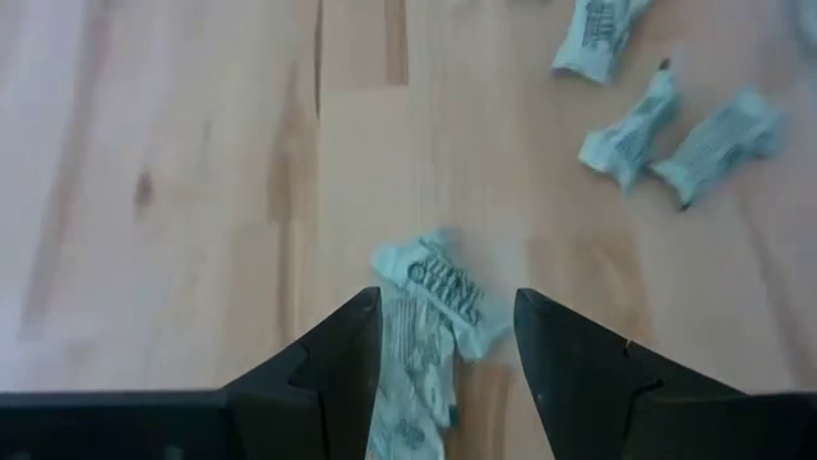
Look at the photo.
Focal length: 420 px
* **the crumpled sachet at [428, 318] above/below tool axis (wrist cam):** 2.8cm down.
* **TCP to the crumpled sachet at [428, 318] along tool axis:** 4.0cm.
